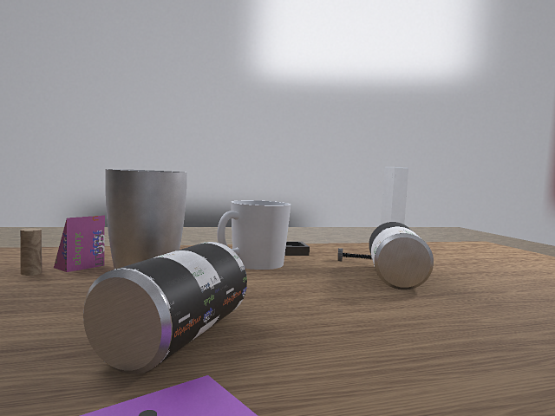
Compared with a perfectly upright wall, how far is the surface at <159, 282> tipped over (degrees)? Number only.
52
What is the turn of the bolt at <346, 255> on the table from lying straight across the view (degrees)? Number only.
10
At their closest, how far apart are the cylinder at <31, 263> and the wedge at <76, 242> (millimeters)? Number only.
18
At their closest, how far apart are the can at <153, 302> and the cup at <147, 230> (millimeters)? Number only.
49
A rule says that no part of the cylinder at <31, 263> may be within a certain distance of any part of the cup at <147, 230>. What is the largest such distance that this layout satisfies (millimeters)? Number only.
98
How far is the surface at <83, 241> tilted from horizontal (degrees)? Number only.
90
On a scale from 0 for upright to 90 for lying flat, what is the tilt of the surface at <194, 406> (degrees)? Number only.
90
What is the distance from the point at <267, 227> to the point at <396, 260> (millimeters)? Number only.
165
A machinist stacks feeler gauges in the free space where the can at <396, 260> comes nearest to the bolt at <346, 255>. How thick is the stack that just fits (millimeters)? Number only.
11
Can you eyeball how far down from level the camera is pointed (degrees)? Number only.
5
